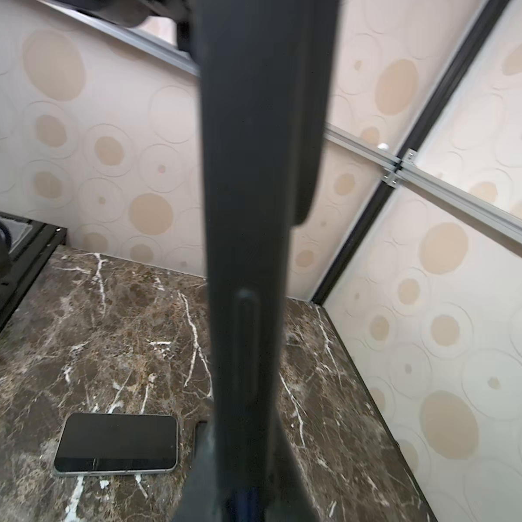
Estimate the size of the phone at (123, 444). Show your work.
Real size ≈ 14.7 cm
Edge pixels: (59, 444), (177, 444)
Size in the image = 177 − 59 = 118 px
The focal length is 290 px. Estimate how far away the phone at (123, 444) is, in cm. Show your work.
Depth = focal length × real size / size in the image = 290 × 14.7 / 118 = 36.1 cm
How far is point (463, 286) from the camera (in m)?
0.562
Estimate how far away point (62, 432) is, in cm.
37.2
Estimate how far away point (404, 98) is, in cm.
68.4
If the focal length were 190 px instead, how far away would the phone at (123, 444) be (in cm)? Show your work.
Depth = focal length × real size / size in the image = 190 × 14.7 / 118 = 23.7 cm
